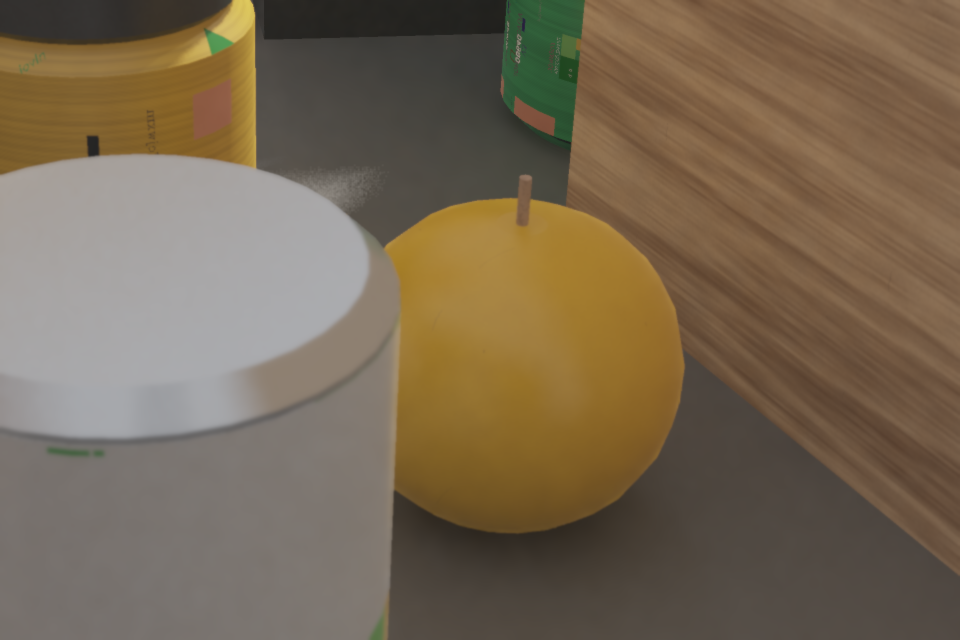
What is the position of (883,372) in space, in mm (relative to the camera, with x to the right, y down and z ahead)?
(86, 11, 376)

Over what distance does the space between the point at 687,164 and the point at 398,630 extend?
141 mm

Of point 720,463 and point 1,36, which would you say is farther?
point 720,463

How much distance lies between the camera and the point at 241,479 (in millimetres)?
198

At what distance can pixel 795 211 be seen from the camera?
0.390 metres

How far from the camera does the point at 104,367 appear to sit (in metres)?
0.194

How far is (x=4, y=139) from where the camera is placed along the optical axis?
367mm

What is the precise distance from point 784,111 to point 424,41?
0.241 meters

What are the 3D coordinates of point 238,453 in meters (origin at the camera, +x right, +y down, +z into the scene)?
(-0.027, 0.015, 0.196)

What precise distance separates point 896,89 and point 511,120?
21.3cm

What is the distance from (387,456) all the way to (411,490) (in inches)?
5.16

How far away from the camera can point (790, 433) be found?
1.342ft

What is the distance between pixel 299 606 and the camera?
0.213m

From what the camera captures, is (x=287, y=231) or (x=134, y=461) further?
(x=287, y=231)

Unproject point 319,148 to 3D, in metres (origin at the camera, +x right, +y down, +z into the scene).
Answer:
(-0.048, -0.051, 0.527)

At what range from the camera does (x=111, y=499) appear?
194 millimetres

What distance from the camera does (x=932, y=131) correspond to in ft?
1.139

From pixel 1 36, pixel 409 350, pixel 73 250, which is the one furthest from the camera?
pixel 1 36

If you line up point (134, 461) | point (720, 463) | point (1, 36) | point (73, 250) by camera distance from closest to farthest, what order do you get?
point (134, 461) < point (73, 250) < point (1, 36) < point (720, 463)

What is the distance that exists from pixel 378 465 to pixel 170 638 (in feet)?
0.109

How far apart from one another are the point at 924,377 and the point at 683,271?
3.29 inches

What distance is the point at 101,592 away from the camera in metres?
0.200
